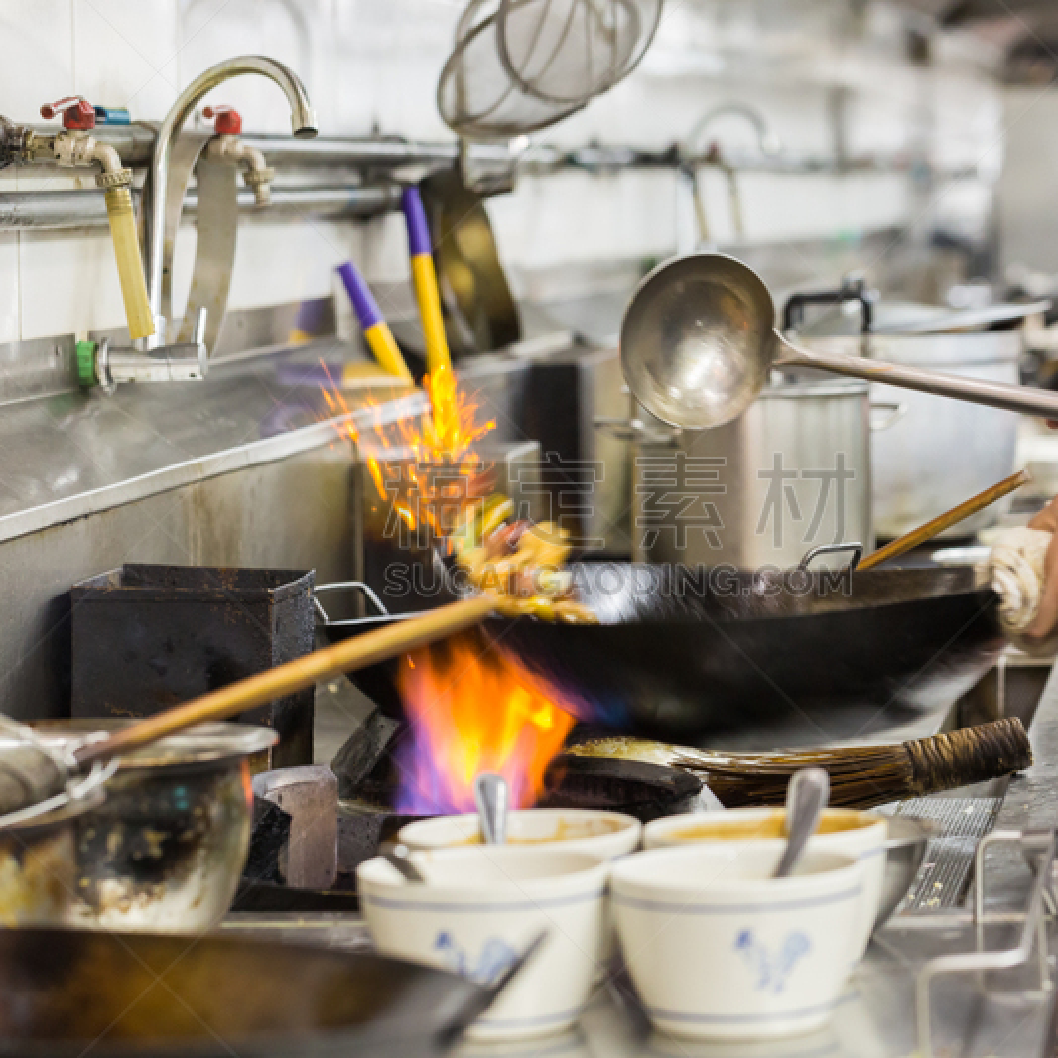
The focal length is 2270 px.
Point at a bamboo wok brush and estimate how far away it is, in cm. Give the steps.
Position in the image: (844, 765)
Edge pixels: (570, 753), (1027, 761)
Apparent span = √((1027 − 570)² + (761 − 753)²) = 457 px
Actual span ≈ 26.9 cm
Depth = focal length × actual span / apparent span = 2270 × 26.9 / 457 = 133.6 cm
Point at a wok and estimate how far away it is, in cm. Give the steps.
Position in the image: (743, 646)
Edge pixels: (332, 634), (999, 634)
Apparent span = 999 − 332 = 667 px
Actual span ≈ 39.4 cm
Depth = focal length × actual span / apparent span = 2270 × 39.4 / 667 = 134.1 cm
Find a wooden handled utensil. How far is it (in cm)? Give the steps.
Position in the image: (294, 675)
Edge pixels: (76, 755), (493, 600)
Apparent span = √((493 − 76)² + (755 − 600)²) = 445 px
Actual span ≈ 19.8 cm
Depth = focal length × actual span / apparent span = 2270 × 19.8 / 445 = 101.0 cm
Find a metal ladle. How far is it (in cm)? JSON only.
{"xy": [741, 346], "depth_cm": 160.8}
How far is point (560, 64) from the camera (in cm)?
208.2
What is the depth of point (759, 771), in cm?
133.6
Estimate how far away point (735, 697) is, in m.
1.35
